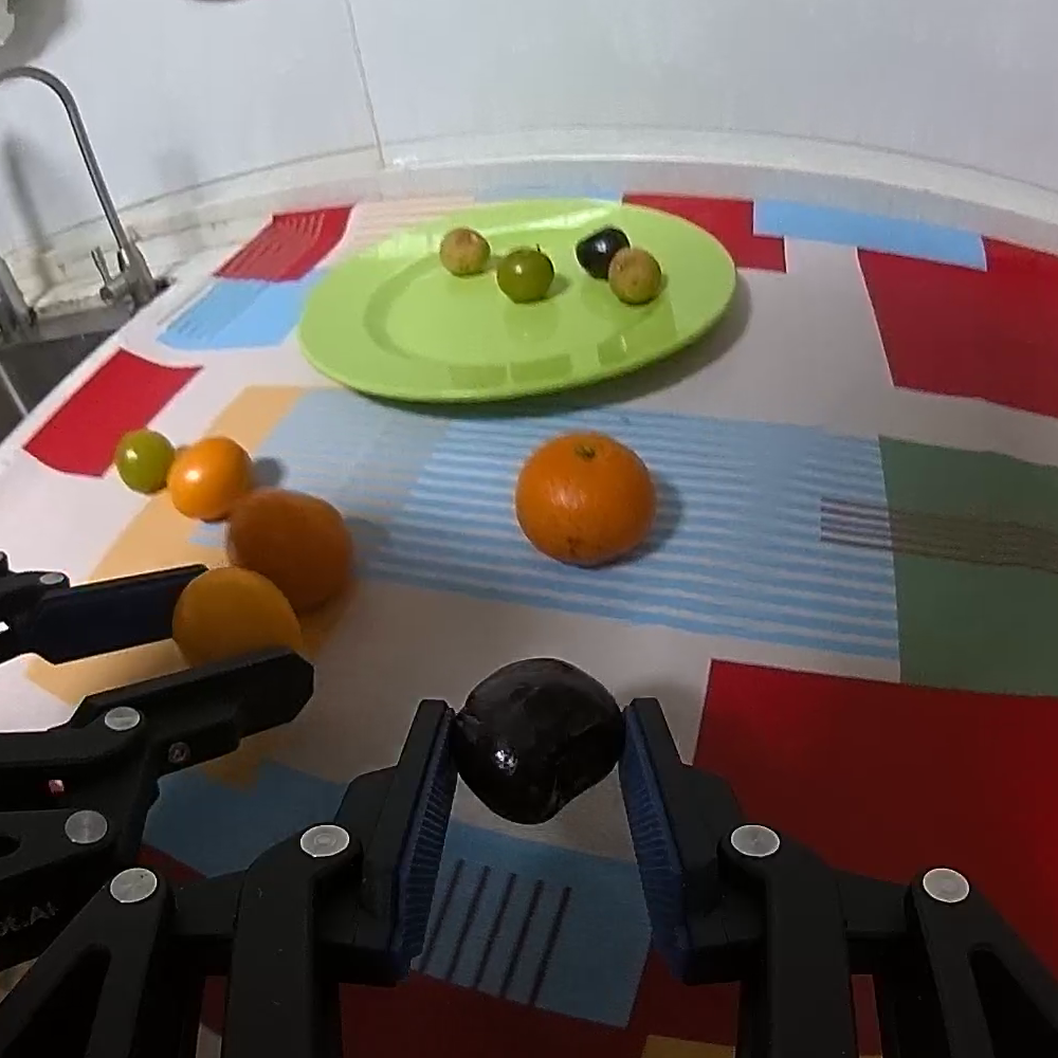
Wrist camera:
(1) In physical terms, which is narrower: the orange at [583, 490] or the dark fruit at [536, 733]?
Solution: the dark fruit
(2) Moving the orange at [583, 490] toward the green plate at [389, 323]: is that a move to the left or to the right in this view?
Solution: left
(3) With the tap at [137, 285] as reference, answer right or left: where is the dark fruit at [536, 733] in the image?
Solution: right
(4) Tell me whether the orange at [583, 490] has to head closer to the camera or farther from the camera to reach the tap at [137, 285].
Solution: farther
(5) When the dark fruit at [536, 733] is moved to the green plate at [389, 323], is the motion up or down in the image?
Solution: up
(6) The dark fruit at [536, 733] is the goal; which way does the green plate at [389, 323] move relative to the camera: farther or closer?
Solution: closer
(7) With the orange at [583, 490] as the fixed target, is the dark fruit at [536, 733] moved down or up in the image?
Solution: up
